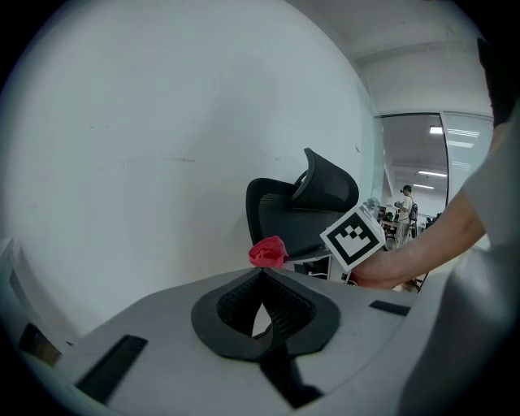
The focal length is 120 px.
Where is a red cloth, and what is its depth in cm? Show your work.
Position in the image: (267, 253)
Endpoints: (249, 251), (286, 251)
Size in pixels = 286 - 249 = 37 px
Physical size: about 7.5 cm
Depth = focal length * physical size / size in pixels = 120 * 7.5 / 37 = 24.3 cm
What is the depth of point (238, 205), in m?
0.35
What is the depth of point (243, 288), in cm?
7.8
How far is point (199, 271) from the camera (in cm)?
30.9
